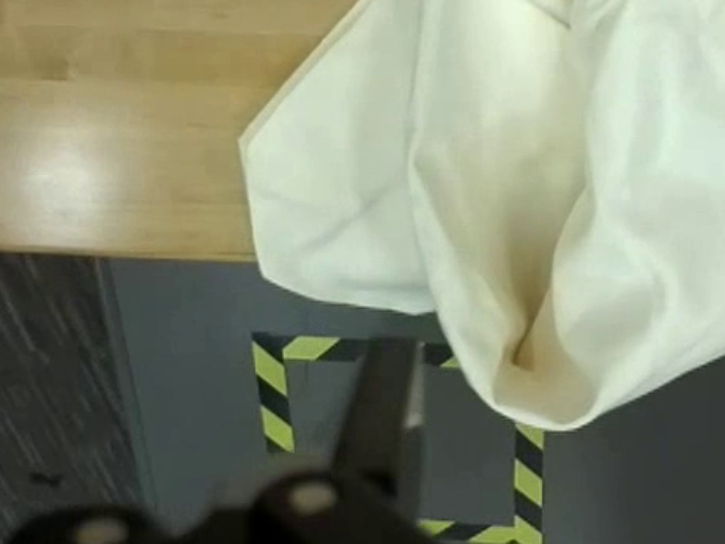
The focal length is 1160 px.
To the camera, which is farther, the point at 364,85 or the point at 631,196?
the point at 364,85

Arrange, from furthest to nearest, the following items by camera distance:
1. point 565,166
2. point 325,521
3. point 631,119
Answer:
point 565,166
point 631,119
point 325,521

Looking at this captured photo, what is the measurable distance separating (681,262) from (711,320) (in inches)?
1.13

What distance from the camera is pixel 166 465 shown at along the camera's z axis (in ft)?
7.365

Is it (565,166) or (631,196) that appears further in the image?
(565,166)

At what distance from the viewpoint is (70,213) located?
0.586 metres

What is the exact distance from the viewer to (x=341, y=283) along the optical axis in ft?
1.882

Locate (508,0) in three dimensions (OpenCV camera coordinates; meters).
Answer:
(0.059, -0.110, 0.463)

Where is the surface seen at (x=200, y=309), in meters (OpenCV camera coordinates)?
(-0.267, 0.064, 2.019)

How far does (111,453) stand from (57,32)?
5.935ft

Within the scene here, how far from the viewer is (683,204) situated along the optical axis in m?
0.435

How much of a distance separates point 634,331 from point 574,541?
5.343 feet

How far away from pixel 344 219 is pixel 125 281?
4.984ft

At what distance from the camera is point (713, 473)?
5.992 feet

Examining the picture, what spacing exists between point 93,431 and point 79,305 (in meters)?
0.288

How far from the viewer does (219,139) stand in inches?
21.48

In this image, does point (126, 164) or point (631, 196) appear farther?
point (126, 164)

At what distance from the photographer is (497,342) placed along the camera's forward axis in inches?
18.65

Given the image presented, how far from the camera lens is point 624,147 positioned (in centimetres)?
43.0

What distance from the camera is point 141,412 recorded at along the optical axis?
7.157 feet

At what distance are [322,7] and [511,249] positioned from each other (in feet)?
0.434

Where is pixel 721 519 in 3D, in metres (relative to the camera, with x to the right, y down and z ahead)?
(0.600, 0.417, 1.879)

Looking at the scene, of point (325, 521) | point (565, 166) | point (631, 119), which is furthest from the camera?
point (565, 166)
